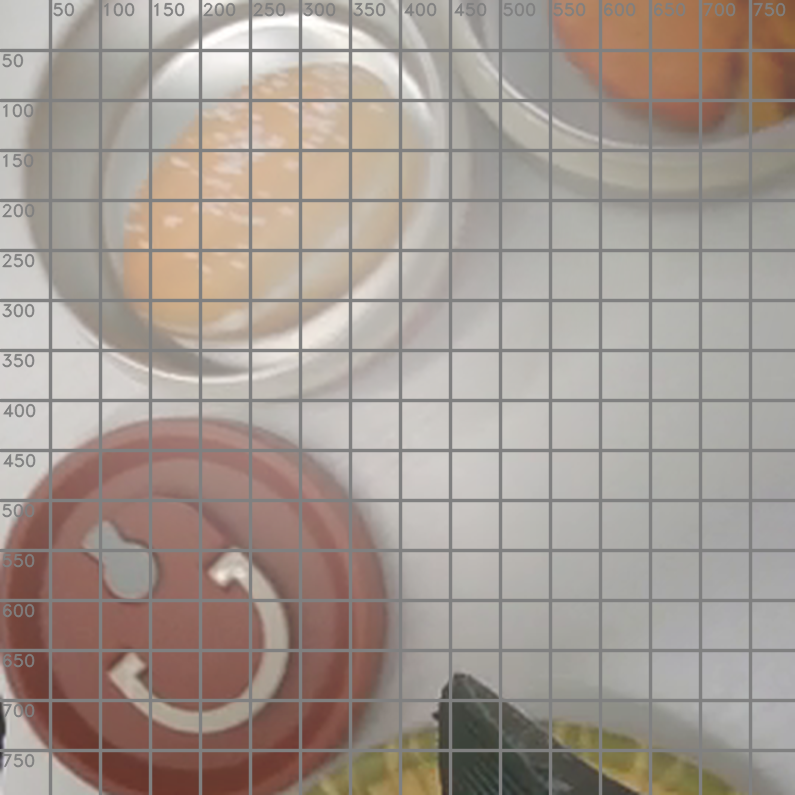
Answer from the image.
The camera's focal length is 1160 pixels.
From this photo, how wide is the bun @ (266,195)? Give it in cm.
5.6 centimetres

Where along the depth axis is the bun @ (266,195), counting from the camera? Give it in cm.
27.3 centimetres

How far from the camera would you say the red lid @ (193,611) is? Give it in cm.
32.9 centimetres

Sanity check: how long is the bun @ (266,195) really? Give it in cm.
8.4 centimetres

